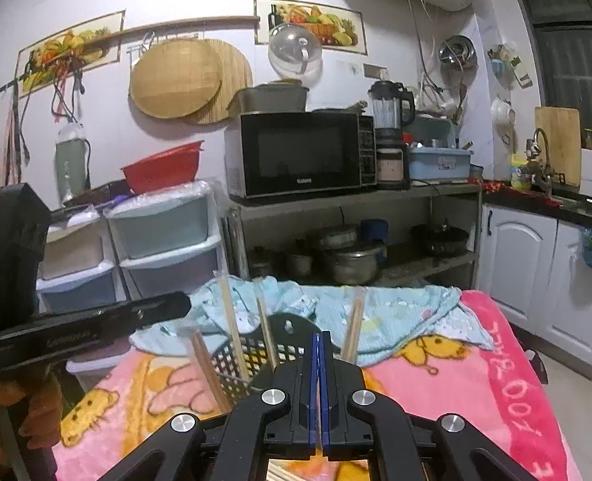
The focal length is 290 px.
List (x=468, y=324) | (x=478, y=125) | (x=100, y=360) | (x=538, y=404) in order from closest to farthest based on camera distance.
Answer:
(x=538, y=404) < (x=468, y=324) < (x=100, y=360) < (x=478, y=125)

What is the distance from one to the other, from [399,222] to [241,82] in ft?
3.53

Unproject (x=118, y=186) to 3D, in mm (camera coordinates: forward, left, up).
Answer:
(813, 591, 193)

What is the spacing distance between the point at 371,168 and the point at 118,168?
984 millimetres

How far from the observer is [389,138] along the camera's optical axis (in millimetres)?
1008

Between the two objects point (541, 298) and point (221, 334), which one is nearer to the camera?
point (221, 334)

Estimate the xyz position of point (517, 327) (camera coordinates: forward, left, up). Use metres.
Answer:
(1.085, -1.124, -0.415)

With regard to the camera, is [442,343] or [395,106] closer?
[442,343]

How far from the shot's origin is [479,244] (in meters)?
1.27

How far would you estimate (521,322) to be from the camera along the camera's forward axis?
106.6cm

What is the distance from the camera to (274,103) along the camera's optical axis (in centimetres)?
81.6

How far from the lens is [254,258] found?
1161 mm

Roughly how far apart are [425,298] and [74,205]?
3.530 feet

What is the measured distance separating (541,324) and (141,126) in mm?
1980

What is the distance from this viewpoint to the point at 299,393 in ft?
0.26

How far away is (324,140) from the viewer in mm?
873

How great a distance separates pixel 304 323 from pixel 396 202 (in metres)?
1.30

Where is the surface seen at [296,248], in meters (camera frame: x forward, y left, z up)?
(1.202, -0.004, -0.035)

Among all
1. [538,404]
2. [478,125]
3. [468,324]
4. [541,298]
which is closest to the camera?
[538,404]

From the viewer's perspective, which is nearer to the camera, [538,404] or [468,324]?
[538,404]

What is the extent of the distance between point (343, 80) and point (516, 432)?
1.45m

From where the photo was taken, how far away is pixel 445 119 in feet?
4.14

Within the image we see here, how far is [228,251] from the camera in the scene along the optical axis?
3.175ft
